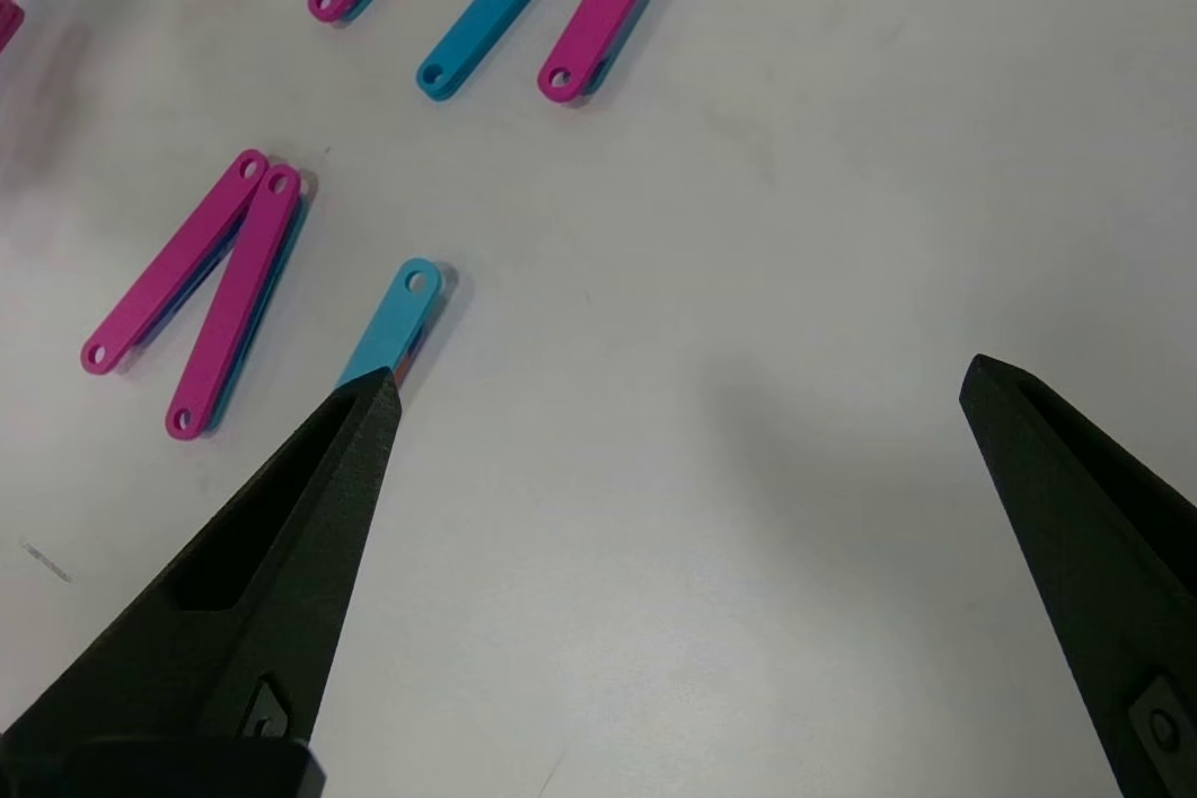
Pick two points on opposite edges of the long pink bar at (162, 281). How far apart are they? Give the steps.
Actual size ≈ 13.1 cm
Endpoints: (89, 371), (264, 157)
Apparent size = √((264 - 89)² + (371 - 157)²) = 276 px
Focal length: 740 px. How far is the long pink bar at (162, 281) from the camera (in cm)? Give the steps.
Distance = focal length · actual size / apparent size = 740 · 13.1 / 276 = 35.1 cm
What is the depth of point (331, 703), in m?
0.285
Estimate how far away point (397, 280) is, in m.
0.297
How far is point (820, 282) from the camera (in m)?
0.263
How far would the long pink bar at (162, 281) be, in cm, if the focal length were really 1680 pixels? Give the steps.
Distance = focal length · actual size / apparent size = 1680 · 13.1 / 276 = 79.7 cm
